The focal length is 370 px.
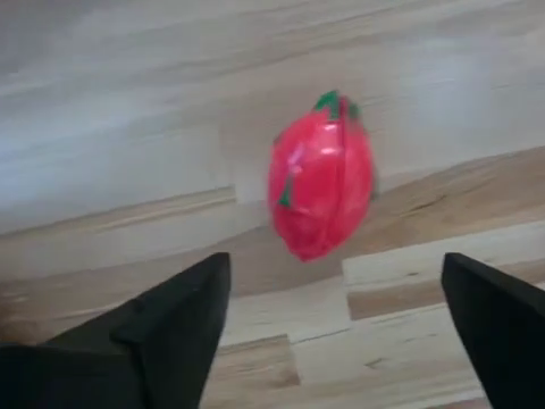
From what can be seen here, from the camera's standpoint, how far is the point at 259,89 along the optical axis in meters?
0.173

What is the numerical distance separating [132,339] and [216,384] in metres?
0.207

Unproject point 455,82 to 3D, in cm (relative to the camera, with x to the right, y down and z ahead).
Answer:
(8.8, -5.9, 16.8)

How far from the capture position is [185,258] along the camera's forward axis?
20.8 cm

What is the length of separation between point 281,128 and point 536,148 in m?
0.134

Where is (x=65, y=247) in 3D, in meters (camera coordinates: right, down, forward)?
(-0.109, 0.023, 0.207)

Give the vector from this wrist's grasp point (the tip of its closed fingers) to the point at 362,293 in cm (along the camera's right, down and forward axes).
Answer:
(3.2, 3.3, 10.7)

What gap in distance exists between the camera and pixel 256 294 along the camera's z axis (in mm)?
216

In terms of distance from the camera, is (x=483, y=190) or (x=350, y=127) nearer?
(x=350, y=127)

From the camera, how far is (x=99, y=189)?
19.4 centimetres

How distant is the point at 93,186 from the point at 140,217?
0.087 ft

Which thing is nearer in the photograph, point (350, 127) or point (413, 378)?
point (350, 127)

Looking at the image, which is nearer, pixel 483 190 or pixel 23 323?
pixel 483 190

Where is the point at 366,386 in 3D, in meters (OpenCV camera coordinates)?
(0.064, 0.124, 0.243)

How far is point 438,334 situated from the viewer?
225mm

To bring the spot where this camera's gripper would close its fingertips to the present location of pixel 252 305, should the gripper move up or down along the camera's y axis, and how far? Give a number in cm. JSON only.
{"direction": "down", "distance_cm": 3.9}

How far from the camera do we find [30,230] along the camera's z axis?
204 millimetres

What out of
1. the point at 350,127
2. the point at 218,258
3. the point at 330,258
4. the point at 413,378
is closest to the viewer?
the point at 218,258

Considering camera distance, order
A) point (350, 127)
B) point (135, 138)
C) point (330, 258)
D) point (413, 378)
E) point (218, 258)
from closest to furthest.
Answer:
1. point (218, 258)
2. point (350, 127)
3. point (135, 138)
4. point (330, 258)
5. point (413, 378)

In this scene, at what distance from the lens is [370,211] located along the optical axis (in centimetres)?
19.5

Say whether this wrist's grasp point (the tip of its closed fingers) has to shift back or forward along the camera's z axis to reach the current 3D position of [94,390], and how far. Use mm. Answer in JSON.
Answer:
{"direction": "back", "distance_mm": 58}

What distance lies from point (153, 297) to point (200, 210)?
0.122 m

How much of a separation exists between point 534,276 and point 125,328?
0.235 metres

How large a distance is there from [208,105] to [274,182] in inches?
2.07

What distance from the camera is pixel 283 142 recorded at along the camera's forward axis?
15.5 cm

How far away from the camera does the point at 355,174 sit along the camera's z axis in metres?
0.150

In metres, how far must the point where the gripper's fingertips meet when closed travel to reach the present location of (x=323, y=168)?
0.051
